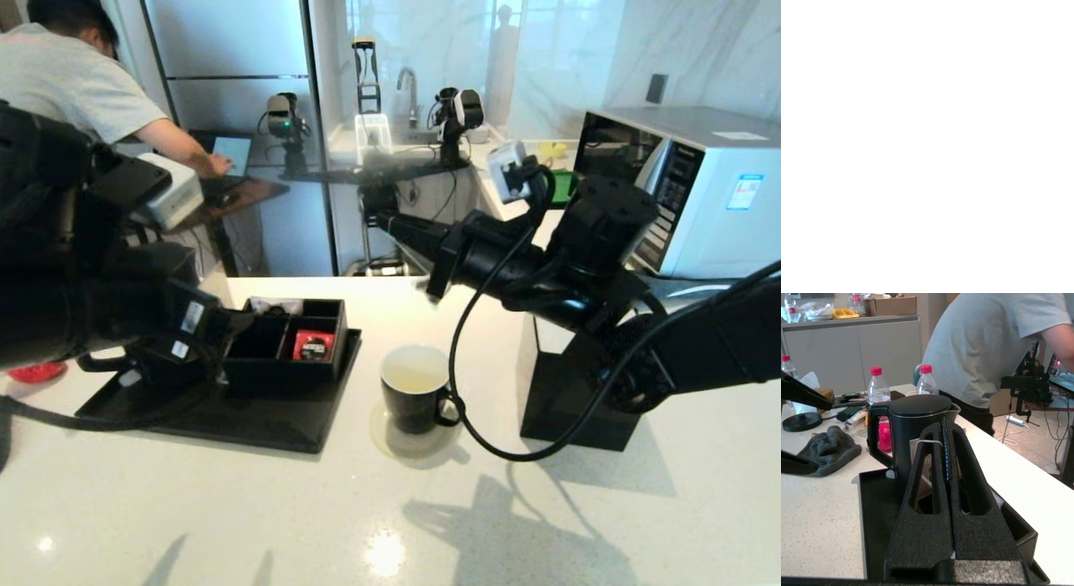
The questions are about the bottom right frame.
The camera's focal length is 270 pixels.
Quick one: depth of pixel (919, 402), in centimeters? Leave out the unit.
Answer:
51.1
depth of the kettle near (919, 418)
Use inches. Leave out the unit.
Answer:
18.2
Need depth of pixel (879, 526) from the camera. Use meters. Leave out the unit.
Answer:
0.489
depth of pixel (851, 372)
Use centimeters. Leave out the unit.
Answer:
216.3
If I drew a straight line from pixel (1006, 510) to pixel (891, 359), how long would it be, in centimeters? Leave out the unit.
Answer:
207.1
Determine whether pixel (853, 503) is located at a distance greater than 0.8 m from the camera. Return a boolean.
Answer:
False
